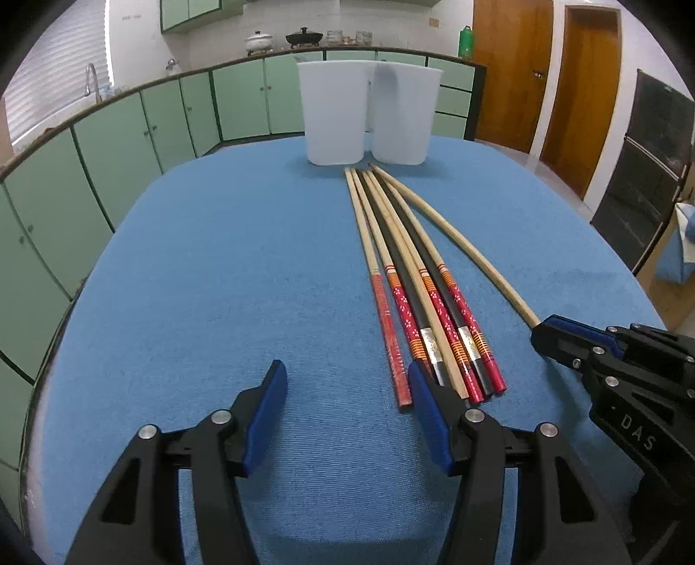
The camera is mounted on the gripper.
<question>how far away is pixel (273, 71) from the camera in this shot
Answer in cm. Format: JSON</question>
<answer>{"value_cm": 142}</answer>
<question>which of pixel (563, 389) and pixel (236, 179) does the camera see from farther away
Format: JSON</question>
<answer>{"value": "pixel (236, 179)"}</answer>
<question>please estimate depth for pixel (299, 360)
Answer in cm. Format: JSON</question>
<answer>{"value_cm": 13}</answer>
